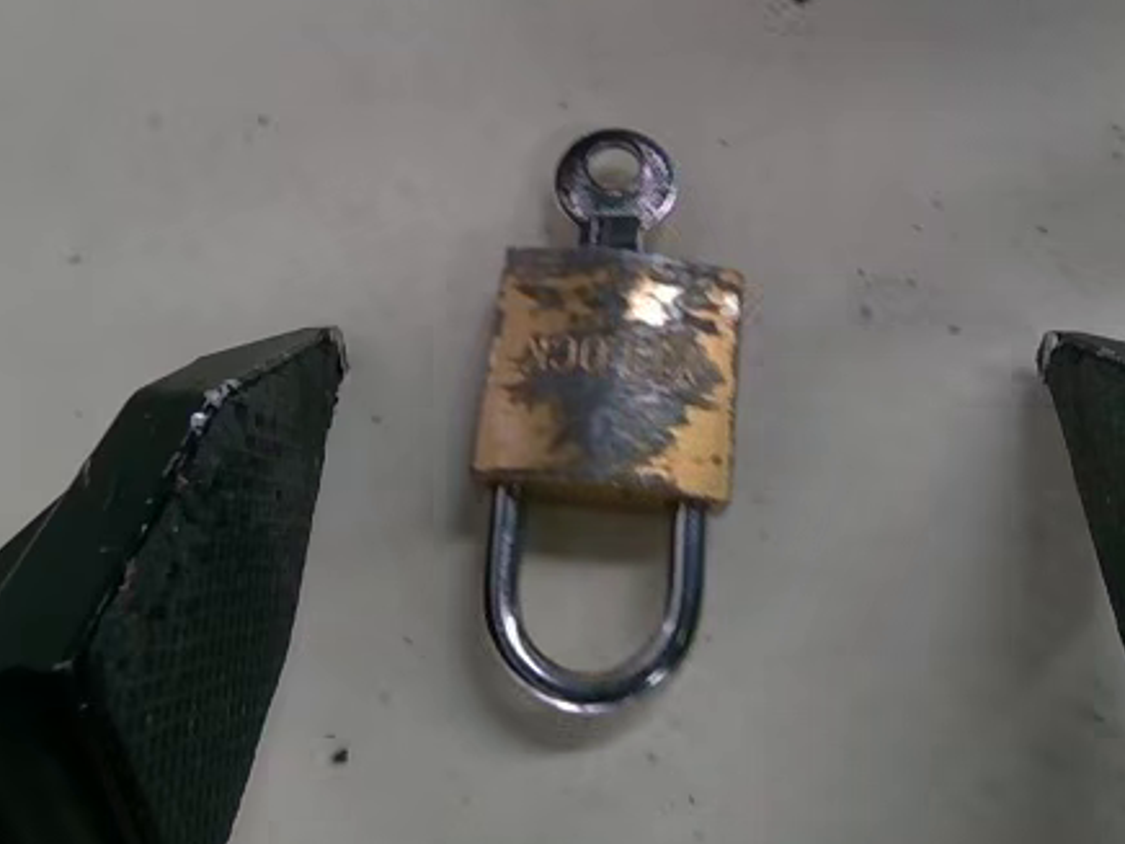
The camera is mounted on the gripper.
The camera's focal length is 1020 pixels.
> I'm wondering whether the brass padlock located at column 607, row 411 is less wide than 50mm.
yes
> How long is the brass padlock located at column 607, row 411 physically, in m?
0.059m
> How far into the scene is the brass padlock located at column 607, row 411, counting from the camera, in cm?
9.4cm
